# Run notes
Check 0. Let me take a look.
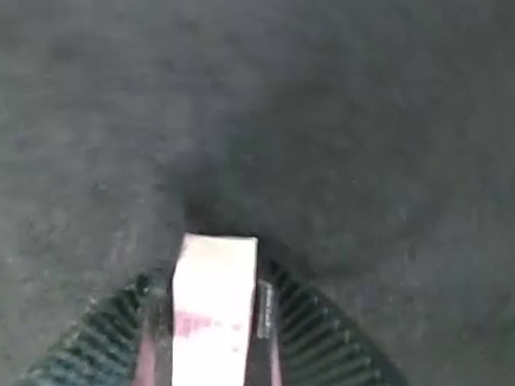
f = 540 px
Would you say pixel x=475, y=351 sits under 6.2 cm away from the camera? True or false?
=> false
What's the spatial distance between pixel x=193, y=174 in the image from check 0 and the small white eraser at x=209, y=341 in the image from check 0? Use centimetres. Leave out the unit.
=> 3.7
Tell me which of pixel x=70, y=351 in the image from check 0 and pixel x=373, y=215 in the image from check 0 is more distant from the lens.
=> pixel x=373, y=215 in the image from check 0
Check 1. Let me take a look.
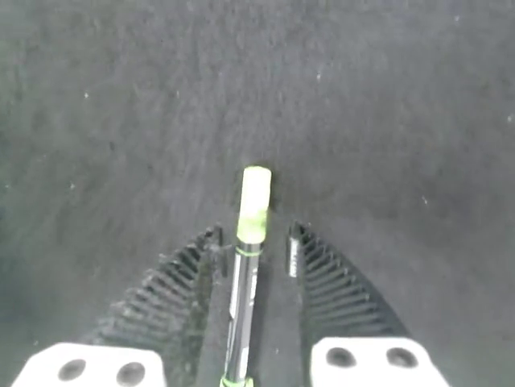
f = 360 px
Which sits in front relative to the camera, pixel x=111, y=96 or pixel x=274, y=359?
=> pixel x=111, y=96
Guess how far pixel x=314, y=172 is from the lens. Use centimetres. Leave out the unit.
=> 13.7
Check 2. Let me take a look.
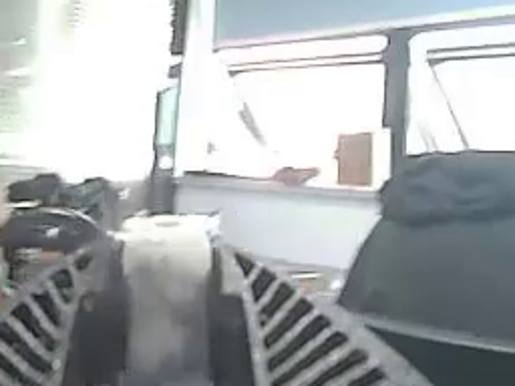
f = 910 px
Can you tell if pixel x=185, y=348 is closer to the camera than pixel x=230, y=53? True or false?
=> true
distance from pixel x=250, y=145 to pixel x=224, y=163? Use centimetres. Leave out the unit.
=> 14.1
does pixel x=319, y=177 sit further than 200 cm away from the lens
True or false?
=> true
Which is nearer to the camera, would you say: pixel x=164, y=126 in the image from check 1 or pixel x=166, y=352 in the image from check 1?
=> pixel x=166, y=352 in the image from check 1
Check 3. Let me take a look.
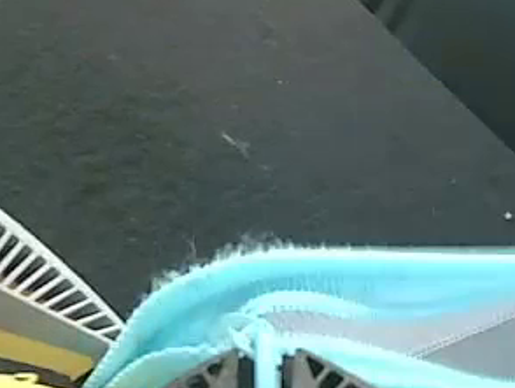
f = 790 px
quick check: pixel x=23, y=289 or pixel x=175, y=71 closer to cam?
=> pixel x=23, y=289
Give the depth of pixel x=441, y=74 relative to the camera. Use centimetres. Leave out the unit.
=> 90.6
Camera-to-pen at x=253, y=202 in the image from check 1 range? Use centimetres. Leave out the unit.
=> 12.7
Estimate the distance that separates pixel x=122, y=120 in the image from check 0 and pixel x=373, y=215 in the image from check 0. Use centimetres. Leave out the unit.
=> 5.8
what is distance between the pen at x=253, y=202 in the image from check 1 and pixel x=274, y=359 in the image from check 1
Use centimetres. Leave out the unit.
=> 8.8
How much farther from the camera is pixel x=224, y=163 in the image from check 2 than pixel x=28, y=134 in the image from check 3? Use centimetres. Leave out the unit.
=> 301.9
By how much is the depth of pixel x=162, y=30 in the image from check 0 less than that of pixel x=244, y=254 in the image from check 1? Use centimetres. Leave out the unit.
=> 2.8
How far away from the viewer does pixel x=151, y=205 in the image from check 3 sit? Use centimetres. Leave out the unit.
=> 43.7
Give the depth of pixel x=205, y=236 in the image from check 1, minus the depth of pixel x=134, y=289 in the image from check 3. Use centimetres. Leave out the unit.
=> -28.2
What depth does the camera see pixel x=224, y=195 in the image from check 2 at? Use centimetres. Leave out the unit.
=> 345.3
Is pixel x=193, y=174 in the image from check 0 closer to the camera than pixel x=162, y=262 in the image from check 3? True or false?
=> true
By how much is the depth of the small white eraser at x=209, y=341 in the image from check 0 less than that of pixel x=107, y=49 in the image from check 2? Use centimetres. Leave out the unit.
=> 331.3
